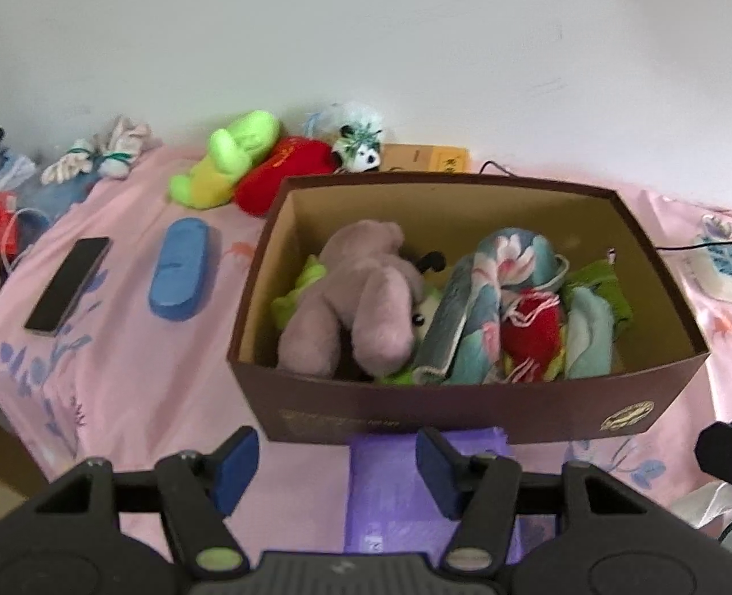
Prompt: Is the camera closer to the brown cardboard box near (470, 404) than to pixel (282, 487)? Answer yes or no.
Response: yes

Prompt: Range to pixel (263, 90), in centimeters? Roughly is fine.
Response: about 58 cm

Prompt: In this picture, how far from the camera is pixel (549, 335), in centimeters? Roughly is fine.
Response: about 26 cm

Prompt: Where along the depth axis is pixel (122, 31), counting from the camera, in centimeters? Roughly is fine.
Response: about 52 cm

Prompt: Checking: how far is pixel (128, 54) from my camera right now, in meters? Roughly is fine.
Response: about 0.55 m

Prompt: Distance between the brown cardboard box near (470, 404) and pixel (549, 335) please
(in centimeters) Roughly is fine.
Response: about 8 cm

